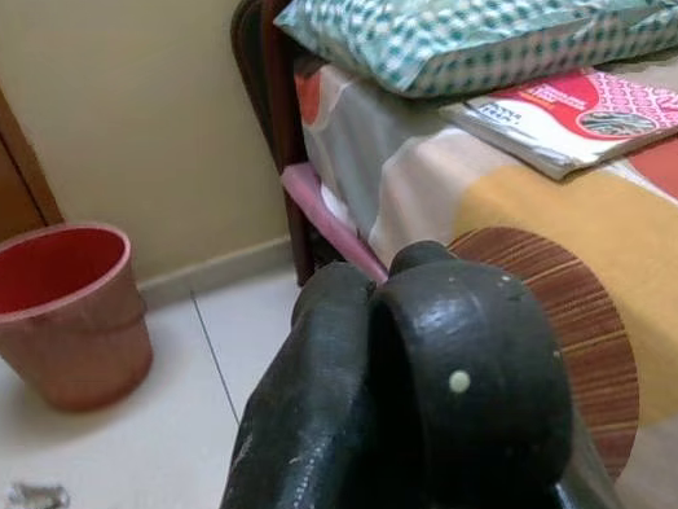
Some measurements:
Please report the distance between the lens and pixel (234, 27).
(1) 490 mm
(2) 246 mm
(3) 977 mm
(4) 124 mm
3
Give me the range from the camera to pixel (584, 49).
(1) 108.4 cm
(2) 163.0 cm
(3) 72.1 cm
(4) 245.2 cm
3
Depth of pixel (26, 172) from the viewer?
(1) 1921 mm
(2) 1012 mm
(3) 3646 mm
2
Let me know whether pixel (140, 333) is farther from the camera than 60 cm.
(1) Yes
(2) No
1
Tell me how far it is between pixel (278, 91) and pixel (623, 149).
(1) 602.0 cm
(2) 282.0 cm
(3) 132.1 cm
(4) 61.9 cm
4
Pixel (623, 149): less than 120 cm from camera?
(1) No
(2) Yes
2
